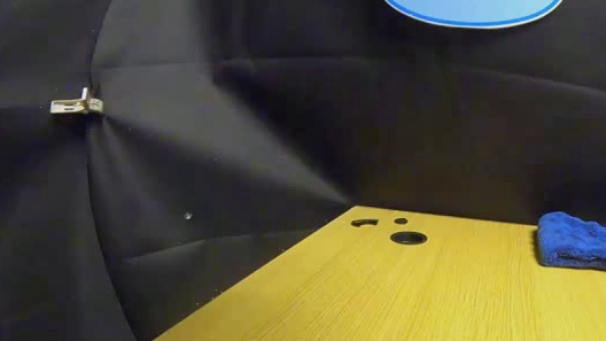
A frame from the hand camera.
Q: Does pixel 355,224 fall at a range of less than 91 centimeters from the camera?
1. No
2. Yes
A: 2
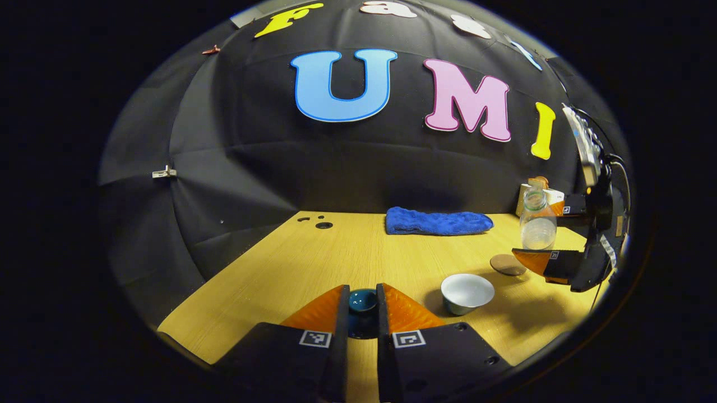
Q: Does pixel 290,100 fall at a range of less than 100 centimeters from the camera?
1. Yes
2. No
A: 1
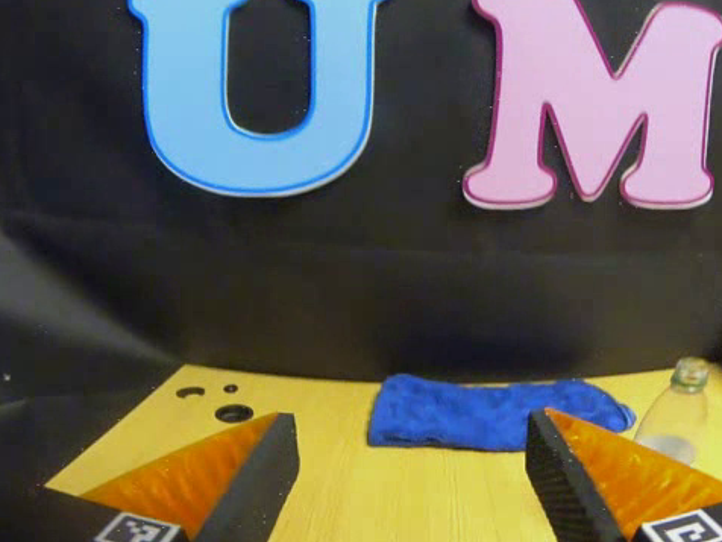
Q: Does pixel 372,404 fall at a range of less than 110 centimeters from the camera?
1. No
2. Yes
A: 2
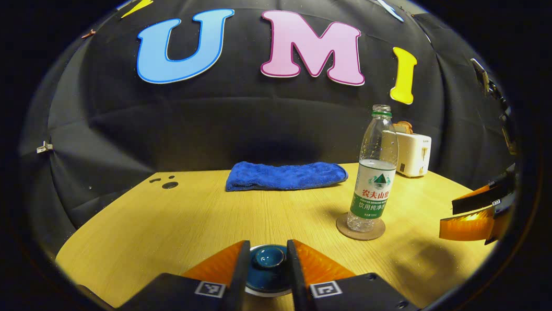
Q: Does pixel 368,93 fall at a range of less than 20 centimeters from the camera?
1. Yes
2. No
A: 2
